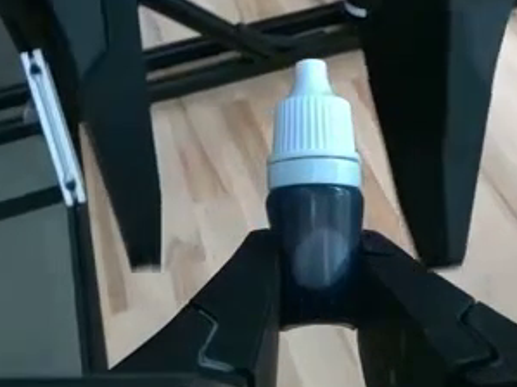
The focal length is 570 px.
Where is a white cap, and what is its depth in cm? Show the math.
Location: (315, 159)
Edges: (276, 124), (352, 123)
Apparent span = √((352 − 276)² + (124 − 123)²) = 76 px
Real span ≈ 1.4 cm
Depth = focal length × real span / apparent span = 570 × 1.4 / 76 = 10.5 cm
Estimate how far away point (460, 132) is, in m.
0.11
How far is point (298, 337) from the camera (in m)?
0.45
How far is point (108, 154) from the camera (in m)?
0.09
